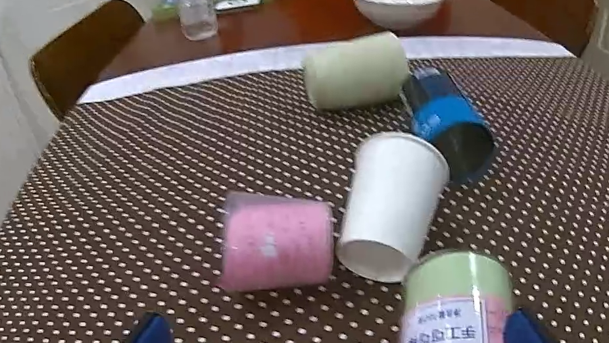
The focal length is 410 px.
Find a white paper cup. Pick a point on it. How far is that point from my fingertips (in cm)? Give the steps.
Where the fingertips would meet: at (334, 305), depth: about 13.1 cm
White paper cup: at (399, 182), depth: about 27.4 cm
Forward = object depth - fingertip depth = 27.4 - 13.1 = 14.3 cm
Right of the fingertips: about 4.4 cm
Down from the fingertips: about -4.6 cm
Straight-line distance = sqrt(forward^2 + right^2 + down^2) = sqrt(14.3^2 + 4.4^2 + (-4.6)^2) = 15.7 cm
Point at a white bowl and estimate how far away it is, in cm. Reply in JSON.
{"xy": [389, 4], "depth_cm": 61.7}
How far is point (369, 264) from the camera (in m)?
0.27
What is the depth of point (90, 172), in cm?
40.2
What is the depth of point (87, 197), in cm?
36.8
